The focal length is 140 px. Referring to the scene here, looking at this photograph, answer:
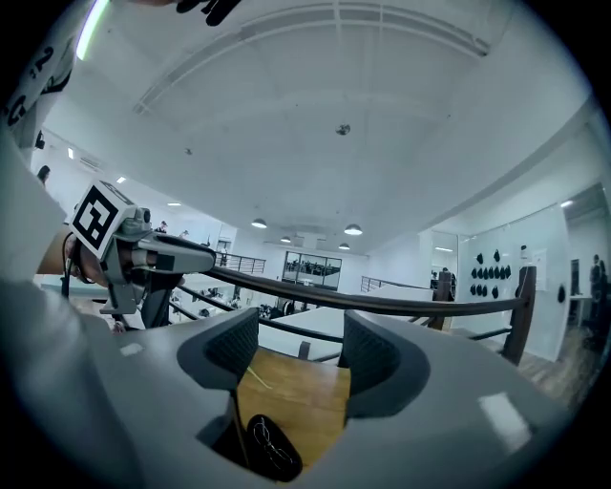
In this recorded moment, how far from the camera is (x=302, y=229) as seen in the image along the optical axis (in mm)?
5987

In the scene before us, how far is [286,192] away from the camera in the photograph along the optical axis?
13.233ft

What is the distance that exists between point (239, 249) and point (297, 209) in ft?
11.120

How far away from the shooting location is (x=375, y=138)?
2.231 m

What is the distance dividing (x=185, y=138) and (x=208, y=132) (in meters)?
0.673

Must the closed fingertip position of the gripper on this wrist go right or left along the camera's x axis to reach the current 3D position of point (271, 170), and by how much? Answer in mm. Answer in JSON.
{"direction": "left", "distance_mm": 764}

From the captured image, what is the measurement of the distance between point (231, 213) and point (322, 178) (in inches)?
148.70

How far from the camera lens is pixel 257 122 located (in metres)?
2.219

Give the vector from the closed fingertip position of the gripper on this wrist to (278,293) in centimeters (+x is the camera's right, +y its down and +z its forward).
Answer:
(-12.1, 22.7, 61.3)

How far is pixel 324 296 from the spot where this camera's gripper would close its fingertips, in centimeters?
61.7

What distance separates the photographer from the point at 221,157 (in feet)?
9.681

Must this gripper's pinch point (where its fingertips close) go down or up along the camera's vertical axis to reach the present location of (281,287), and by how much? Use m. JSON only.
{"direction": "down", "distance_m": 0.195}

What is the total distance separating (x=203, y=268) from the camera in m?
0.169

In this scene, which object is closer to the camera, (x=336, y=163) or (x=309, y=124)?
(x=309, y=124)

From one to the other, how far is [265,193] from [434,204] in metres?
4.098

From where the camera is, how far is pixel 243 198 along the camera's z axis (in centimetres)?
439.6

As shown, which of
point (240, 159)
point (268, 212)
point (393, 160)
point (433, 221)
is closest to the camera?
point (433, 221)

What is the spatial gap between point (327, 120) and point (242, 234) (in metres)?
5.827

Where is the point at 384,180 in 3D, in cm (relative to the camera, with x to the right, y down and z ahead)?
(198.4, -146.1, 310.8)

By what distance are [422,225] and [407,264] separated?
135.8 cm

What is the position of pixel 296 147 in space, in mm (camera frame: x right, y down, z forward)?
(-134, -1914, 2697)

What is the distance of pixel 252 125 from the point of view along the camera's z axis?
89.60 inches

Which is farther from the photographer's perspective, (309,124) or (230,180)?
(230,180)

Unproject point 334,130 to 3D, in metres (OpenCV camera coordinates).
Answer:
(0.580, -2.005, 2.243)

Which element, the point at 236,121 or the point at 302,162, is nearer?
the point at 236,121

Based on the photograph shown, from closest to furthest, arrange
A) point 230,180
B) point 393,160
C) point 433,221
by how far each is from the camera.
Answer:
point 433,221 → point 393,160 → point 230,180

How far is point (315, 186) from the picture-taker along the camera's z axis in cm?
370.6
